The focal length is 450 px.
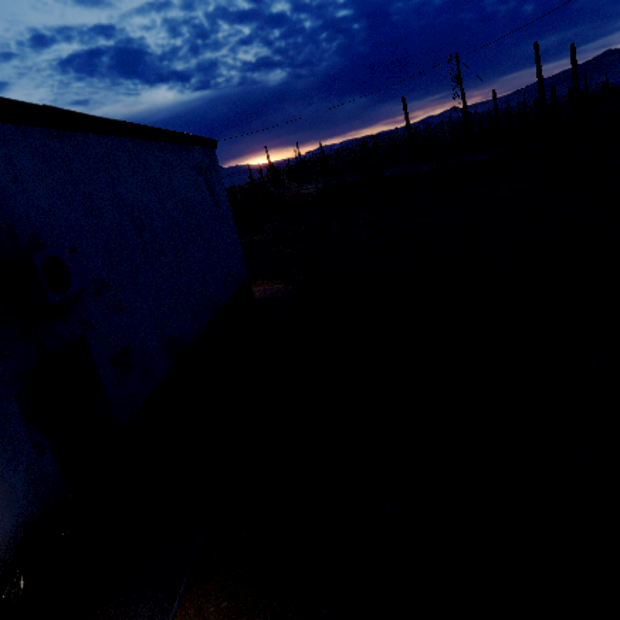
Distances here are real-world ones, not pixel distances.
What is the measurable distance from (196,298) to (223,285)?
2.03 meters

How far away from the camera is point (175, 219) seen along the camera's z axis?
922cm

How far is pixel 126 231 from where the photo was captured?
7.16m

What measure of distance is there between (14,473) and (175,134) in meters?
7.84

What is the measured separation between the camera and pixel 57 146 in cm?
571

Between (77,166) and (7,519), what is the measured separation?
439cm

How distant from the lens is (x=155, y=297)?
7.75 m

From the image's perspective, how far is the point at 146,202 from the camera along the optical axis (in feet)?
26.4

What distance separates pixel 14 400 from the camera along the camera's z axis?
443cm

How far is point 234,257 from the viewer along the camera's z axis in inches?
517

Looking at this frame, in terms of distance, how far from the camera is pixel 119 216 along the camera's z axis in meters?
7.01

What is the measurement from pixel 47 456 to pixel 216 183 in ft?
31.0

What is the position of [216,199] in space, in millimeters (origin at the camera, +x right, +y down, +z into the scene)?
(-2755, -3136, 12370)

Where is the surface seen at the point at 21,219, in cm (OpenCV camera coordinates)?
(-328, -103, 488)

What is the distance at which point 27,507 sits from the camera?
4.40 meters

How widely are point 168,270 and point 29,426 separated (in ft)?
14.3

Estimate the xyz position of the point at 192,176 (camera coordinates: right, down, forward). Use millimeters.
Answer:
(-2990, -3287, 10725)

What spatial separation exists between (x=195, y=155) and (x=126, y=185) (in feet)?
14.0
